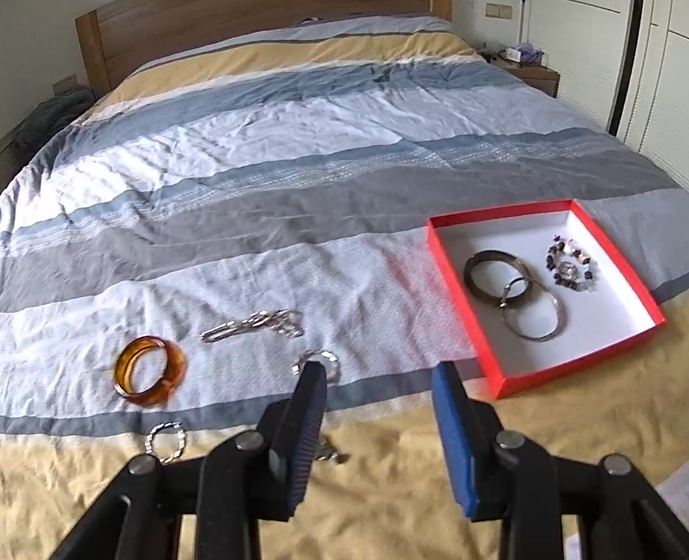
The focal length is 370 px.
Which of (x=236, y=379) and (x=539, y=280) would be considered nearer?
(x=236, y=379)

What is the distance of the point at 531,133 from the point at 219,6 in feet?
4.851

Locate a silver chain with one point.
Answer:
(257, 324)

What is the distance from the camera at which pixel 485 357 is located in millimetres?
284

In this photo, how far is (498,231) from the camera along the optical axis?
408 mm

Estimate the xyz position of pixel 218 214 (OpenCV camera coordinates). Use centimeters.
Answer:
(-18.1, -9.2, 49.6)

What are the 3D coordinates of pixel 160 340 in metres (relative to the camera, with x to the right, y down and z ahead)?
(-0.188, 0.061, 0.337)

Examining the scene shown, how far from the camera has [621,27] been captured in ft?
2.995

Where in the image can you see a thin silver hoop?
[535, 318]

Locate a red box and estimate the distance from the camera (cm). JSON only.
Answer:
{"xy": [466, 321], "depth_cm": 32.0}

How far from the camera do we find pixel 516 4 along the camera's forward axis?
4.766 ft

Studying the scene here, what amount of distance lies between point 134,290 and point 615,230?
62.4cm

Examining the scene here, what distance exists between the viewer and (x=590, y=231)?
0.369 m

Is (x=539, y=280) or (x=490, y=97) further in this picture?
(x=490, y=97)

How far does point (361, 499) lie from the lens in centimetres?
22.8

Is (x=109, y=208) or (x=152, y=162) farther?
(x=152, y=162)

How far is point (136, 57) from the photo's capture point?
1.314 m

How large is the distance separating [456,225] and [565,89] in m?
1.665

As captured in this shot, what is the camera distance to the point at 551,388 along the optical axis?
0.274 meters

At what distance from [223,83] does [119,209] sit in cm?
71.6

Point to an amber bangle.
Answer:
(149, 370)
